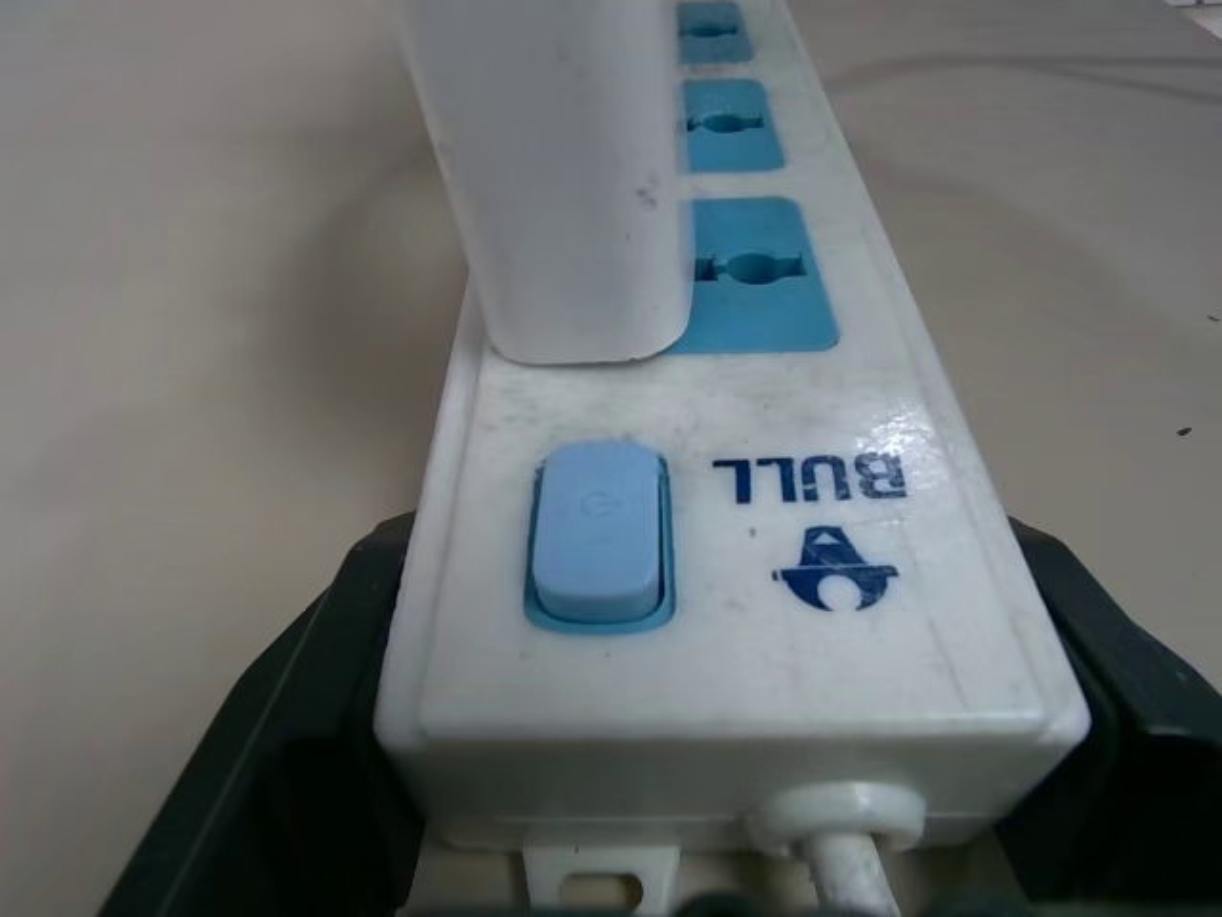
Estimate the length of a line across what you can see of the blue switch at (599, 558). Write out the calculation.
True span: about 1.8 cm
Edge pixels: (599, 440), (599, 633)
Apparent span = 633 - 440 = 193 px
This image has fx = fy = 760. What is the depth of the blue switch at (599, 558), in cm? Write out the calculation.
Distance from the camera = focal length * true span / apparent span = 760 * 1.8 / 193 = 7.1 cm
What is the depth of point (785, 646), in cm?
6.2
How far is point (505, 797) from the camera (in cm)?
6.6
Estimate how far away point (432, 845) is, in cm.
7.7
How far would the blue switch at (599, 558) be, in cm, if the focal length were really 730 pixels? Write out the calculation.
Distance from the camera = focal length * true span / apparent span = 730 * 1.8 / 193 = 6.8 cm
